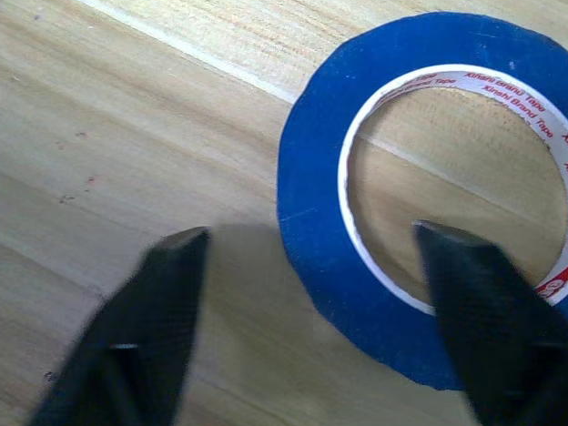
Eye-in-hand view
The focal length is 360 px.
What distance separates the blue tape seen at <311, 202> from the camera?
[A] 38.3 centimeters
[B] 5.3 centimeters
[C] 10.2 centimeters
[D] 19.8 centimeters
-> C
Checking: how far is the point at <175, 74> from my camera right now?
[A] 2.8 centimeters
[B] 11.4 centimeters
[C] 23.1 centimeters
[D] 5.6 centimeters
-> B
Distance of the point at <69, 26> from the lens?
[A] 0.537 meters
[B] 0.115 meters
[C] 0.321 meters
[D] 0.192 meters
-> B
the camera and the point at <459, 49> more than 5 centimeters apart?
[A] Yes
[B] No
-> A
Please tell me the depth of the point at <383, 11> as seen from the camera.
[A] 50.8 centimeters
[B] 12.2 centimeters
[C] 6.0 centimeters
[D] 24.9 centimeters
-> B
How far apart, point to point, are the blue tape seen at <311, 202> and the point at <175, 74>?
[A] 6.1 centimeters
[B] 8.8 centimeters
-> A
